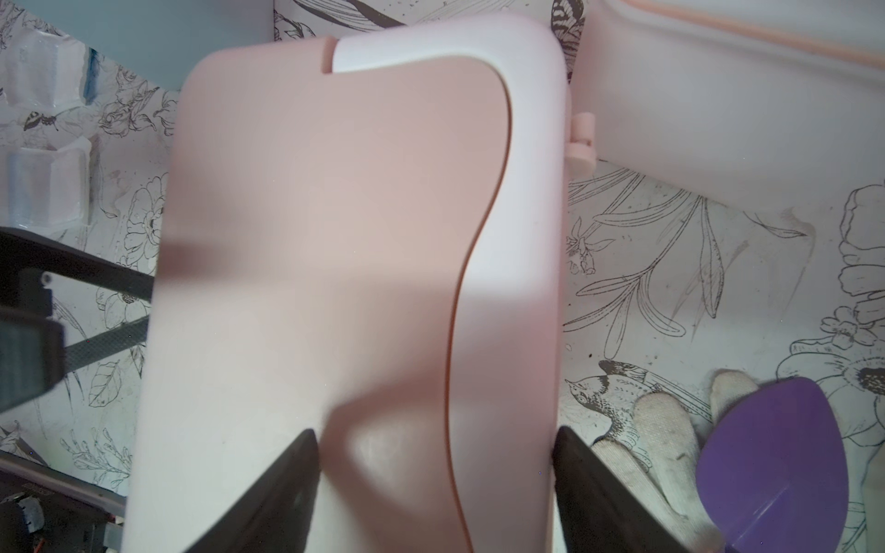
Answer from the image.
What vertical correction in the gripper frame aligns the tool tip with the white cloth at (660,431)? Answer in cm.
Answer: The gripper's vertical error to the white cloth at (660,431), expressed in its own frame, is 8.9 cm down.
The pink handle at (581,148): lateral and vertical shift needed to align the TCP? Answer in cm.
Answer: 4.3 cm to the right and 7.7 cm up, roughly.
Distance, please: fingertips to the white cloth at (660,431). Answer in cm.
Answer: That's about 18.6 cm.
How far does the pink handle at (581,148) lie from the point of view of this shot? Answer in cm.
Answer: Estimated at 9.3 cm.
